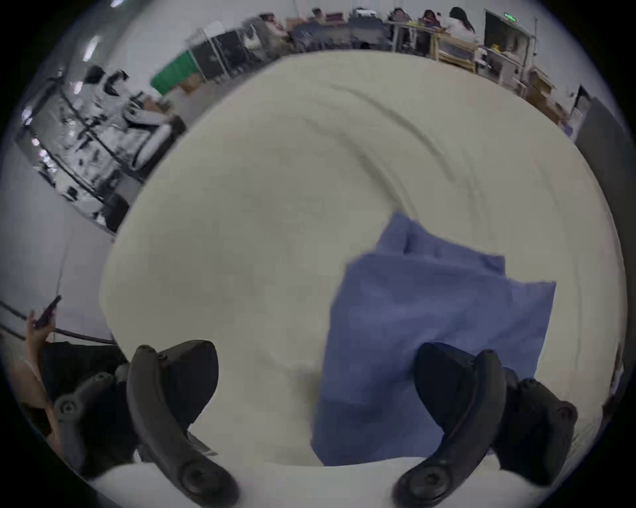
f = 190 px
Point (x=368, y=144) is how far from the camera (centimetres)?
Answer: 22.7 centimetres.
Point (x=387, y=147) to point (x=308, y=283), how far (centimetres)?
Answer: 20.6 centimetres.
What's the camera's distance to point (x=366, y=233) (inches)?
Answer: 7.2 inches.
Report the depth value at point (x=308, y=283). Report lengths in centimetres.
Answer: 17.6 centimetres.
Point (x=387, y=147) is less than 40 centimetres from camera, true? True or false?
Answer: True.
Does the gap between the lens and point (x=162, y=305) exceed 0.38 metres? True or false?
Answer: False.
